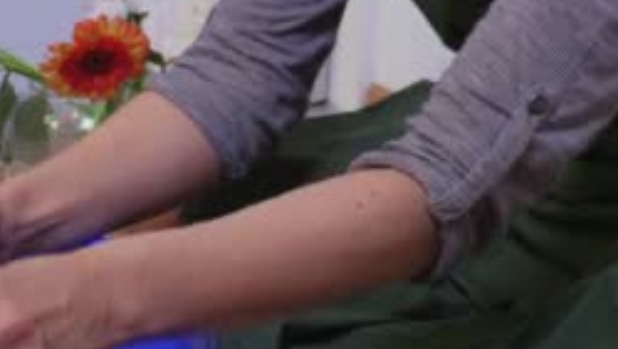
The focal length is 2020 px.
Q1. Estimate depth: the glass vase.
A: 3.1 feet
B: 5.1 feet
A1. B: 5.1 feet

